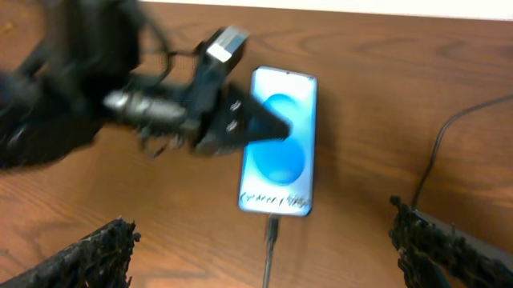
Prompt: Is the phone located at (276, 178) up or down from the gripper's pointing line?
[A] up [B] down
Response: [B] down

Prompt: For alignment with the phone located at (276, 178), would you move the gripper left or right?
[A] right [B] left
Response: [A] right

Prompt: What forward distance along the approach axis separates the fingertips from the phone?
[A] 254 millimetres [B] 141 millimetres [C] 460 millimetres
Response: [B] 141 millimetres

